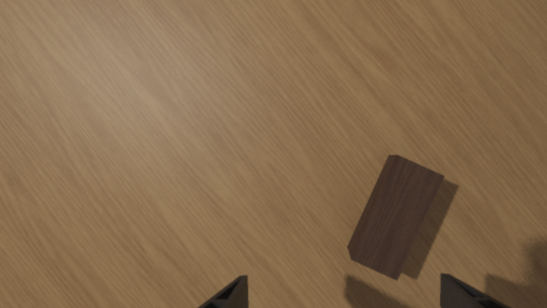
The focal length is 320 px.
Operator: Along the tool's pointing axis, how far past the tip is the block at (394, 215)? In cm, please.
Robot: About 4.4 centimeters, forward only.
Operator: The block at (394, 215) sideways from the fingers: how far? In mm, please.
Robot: It comes to 30 millimeters to the right.
